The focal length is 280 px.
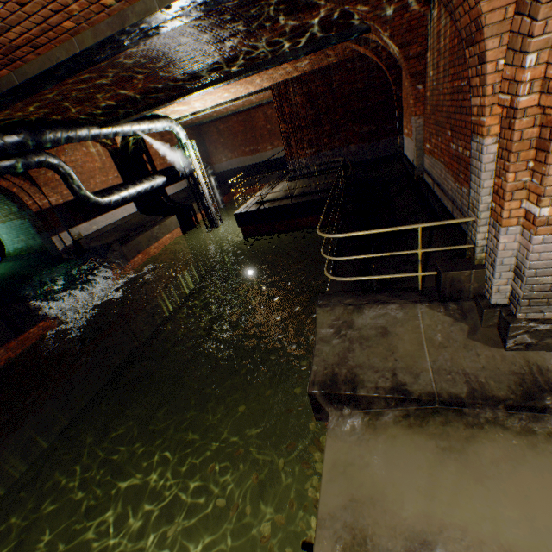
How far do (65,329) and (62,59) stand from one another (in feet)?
30.3

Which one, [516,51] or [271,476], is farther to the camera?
[271,476]

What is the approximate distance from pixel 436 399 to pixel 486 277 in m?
1.66

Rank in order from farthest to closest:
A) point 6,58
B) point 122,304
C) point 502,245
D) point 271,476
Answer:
point 122,304
point 271,476
point 6,58
point 502,245

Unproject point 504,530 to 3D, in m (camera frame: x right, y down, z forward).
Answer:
(1.77, 1.97, 2.13)

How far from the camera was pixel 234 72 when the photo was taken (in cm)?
746

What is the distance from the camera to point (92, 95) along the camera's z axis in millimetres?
7141

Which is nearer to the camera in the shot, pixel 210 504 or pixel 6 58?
pixel 6 58

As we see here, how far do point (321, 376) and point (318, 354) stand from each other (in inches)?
13.8

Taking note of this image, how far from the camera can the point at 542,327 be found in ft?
9.77

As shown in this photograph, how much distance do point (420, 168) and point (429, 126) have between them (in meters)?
1.39

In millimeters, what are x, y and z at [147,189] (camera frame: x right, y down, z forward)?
(-6341, -4291, 13664)

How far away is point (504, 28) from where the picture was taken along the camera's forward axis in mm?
2389

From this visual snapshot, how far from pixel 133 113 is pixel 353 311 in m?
9.28

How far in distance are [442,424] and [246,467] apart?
270 inches

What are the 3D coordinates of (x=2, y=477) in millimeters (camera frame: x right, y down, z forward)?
(-7934, 5835, 7996)

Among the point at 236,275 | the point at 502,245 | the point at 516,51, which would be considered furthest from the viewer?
the point at 236,275

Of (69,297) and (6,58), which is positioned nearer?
(6,58)

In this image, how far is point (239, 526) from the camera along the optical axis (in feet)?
22.0

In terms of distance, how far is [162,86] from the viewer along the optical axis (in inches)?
296

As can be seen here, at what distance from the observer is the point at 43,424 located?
9.05 metres

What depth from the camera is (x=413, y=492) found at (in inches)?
100.0

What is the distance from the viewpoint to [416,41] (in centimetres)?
600
